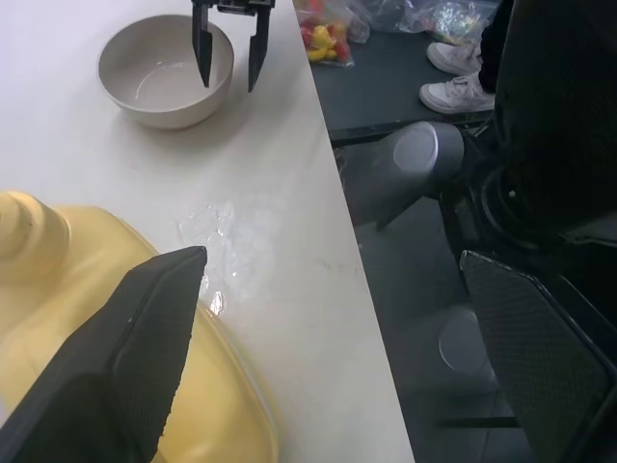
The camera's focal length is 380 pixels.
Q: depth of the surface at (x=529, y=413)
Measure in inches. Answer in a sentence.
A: It's about 2.8 inches away.
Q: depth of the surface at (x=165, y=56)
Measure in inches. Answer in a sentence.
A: It's about 15.9 inches away.
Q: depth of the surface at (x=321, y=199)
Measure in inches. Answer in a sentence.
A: It's about 14.5 inches away.
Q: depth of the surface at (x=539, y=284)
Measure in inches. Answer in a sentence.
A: It's about 2.9 inches away.
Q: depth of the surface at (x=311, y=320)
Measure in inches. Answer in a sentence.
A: It's about 12.8 inches away.
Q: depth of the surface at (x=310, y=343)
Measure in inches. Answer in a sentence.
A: It's about 12.5 inches away.
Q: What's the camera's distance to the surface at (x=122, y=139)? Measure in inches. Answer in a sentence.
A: That's 15.0 inches.
